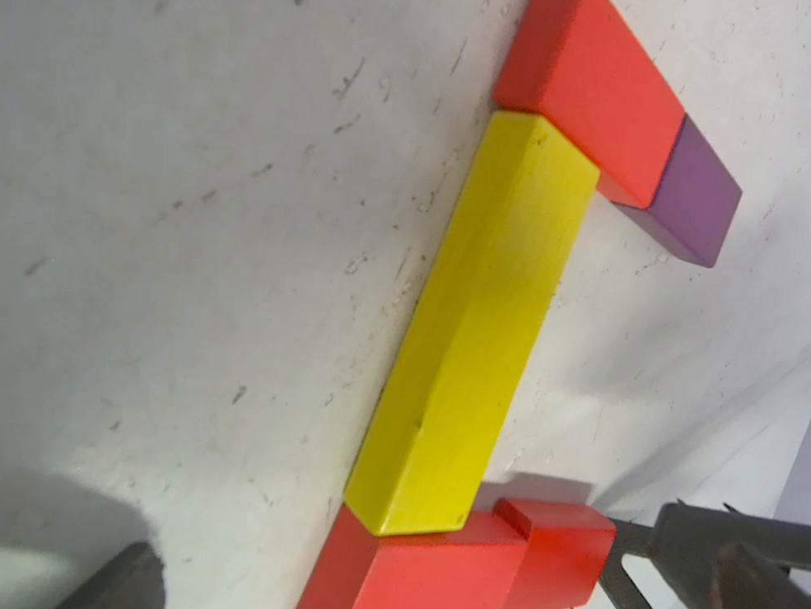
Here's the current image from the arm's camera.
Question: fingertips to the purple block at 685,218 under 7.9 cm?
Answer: no

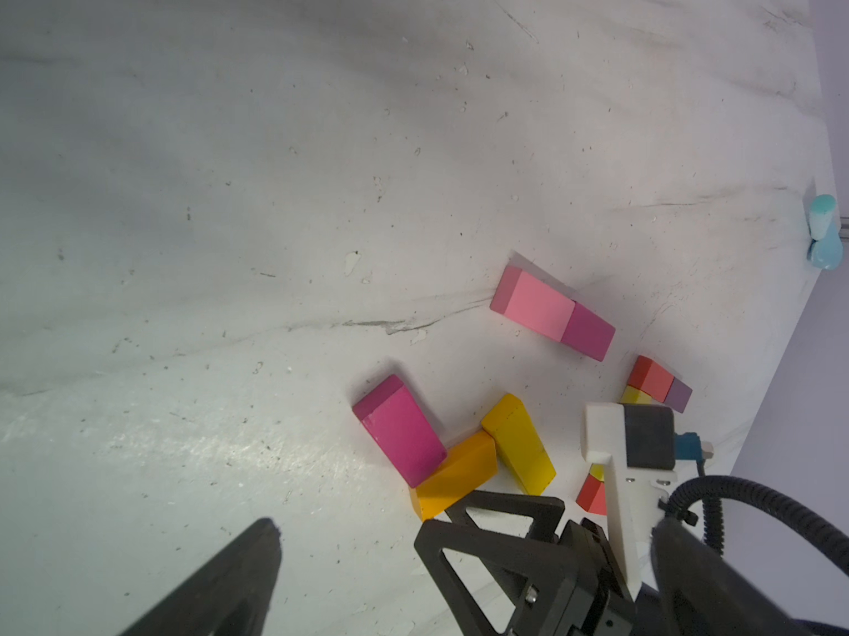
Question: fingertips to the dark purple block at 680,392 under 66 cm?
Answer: yes

